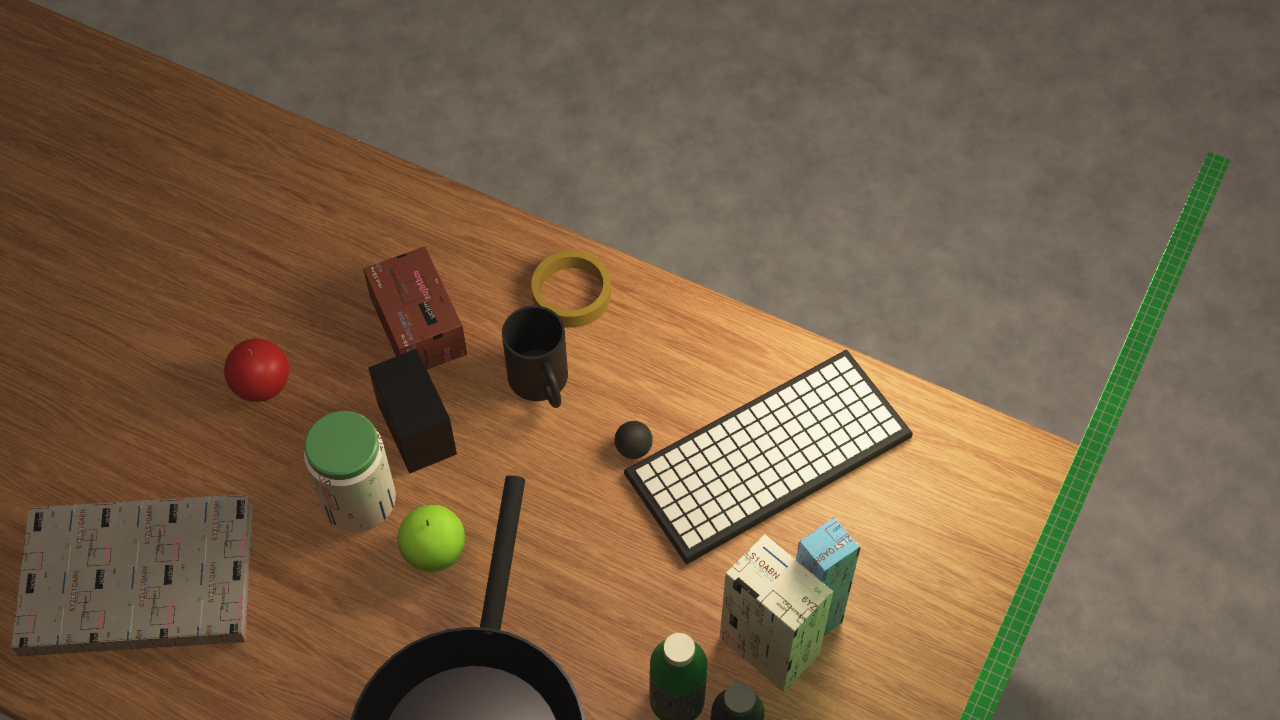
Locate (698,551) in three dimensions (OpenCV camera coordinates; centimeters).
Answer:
(6.3, 20.7, 190.0)

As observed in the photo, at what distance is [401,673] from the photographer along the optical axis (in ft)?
5.960

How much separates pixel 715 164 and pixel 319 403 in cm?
119.8

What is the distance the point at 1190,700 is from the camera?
2.529 metres

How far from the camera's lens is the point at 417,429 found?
1900 millimetres

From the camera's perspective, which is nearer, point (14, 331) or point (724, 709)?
point (724, 709)

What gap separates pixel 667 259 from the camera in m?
2.931

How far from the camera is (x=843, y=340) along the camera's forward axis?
9.340 ft

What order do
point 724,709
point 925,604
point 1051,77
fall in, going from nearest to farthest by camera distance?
point 724,709
point 925,604
point 1051,77

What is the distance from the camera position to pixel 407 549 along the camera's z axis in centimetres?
186.1

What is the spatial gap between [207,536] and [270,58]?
1.472m

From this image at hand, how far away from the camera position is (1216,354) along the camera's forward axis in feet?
9.287

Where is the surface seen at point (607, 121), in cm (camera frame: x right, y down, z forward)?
(-5.7, -41.8, 308.3)

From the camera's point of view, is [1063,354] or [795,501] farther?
[1063,354]

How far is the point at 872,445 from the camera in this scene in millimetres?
1966

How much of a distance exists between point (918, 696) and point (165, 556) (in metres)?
0.812

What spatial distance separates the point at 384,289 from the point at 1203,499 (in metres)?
1.373
